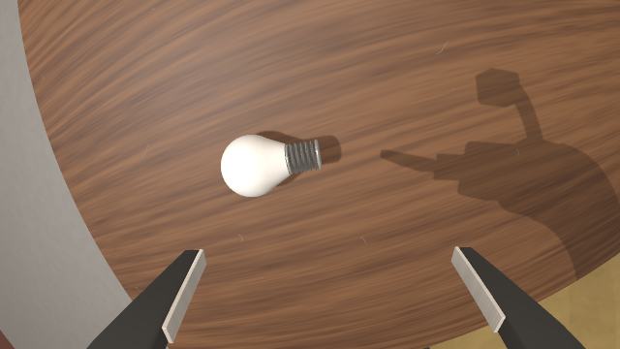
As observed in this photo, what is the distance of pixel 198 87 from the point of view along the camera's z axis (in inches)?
9.94

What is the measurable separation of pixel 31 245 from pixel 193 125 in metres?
2.094

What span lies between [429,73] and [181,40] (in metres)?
0.227

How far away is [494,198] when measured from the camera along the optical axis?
0.274 m

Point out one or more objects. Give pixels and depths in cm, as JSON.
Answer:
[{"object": "bulb", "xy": [264, 163], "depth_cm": 22.5}]

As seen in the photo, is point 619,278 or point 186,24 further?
point 619,278

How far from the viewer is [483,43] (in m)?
0.227

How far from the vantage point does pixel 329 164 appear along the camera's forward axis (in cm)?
27.0

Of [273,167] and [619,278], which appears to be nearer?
[273,167]

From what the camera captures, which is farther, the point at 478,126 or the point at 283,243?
the point at 283,243

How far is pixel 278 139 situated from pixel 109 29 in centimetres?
21.6

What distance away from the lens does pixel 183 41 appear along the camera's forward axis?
0.239 meters

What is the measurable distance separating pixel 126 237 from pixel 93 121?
0.142 metres

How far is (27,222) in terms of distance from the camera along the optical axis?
1.263 meters

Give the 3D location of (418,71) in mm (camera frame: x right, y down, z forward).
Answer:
(96, -91, 240)

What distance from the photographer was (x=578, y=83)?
22.7 centimetres

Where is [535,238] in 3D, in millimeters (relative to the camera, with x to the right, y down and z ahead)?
(276, 79, 288)

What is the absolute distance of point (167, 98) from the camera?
25.6 centimetres
